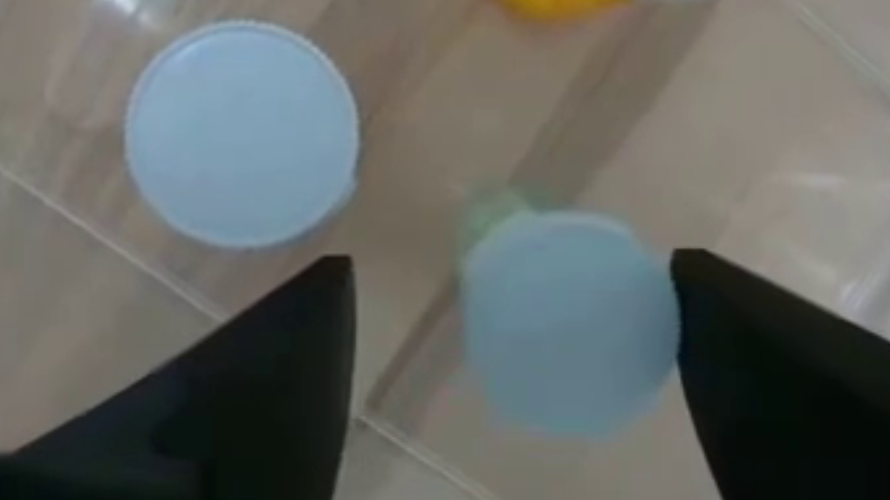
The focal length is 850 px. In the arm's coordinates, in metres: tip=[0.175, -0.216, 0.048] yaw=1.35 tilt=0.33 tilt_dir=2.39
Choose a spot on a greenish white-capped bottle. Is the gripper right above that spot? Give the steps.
Greenish white-capped bottle: at (566, 315)
Spot straight below the gripper: (507, 290)
Offset right in the picture ≈ 0.006 m
Offset up in the picture ≈ -0.001 m
Picture right, in the arm's axes = (cos(yaw), sin(yaw)) = (cos(1.35), sin(1.35)) = (0.219, 0.976)
Picture up, in the arm's axes = (-sin(yaw), cos(yaw)) = (-0.976, 0.219)
Move = offset right × picture right + offset up × picture up = 0.006 × (0.219, 0.976) + (-0.001) × (-0.976, 0.219) = (0.002, 0.006) m
New position = tip + move = (0.175, -0.216) + (0.002, 0.006) = (0.177, -0.210) m
Length of the move = √(0.002² + 0.006²) = 0.006 m
Lined up (within 0.02 m)? 0.006 < 0.02, so yes
